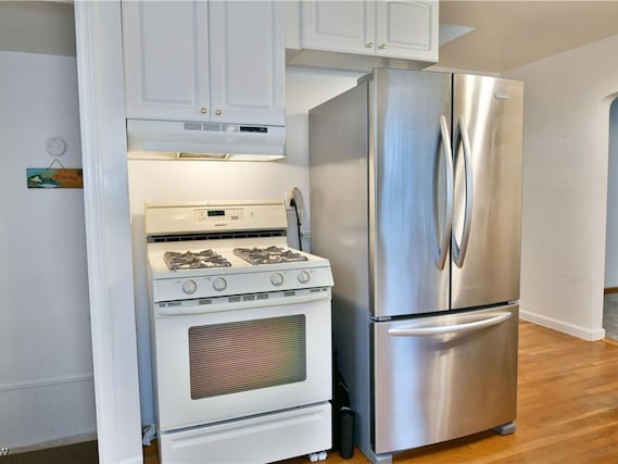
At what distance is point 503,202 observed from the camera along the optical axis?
2.20 meters

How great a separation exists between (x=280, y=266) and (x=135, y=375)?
2.74 feet

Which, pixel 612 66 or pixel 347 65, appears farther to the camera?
pixel 612 66

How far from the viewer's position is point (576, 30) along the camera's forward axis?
3.29 metres

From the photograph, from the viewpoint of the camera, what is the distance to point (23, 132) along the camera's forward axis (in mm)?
2417

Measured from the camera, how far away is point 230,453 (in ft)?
6.36

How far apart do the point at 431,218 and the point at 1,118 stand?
236 centimetres

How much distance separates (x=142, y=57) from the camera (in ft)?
6.18

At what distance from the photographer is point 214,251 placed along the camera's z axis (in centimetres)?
237

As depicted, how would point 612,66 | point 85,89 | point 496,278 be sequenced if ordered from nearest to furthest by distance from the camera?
point 85,89
point 496,278
point 612,66

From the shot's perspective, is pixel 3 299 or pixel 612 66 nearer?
pixel 3 299

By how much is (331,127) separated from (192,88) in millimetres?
768

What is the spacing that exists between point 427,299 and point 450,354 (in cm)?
31

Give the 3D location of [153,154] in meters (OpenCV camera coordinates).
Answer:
(-0.82, -0.41, 2.28)

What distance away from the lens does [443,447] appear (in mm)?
2291

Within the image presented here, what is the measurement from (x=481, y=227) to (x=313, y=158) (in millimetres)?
1047

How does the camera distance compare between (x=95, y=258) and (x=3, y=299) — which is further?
(x=3, y=299)

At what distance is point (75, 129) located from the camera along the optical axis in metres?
2.51

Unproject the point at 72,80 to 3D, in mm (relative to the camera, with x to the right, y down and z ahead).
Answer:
(-1374, -876, 2497)

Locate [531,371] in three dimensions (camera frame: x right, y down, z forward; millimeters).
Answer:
(1593, 996, 3188)

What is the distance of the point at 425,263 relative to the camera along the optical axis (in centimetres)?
206

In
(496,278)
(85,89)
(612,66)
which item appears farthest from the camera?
(612,66)

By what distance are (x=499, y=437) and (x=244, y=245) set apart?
1.72 metres
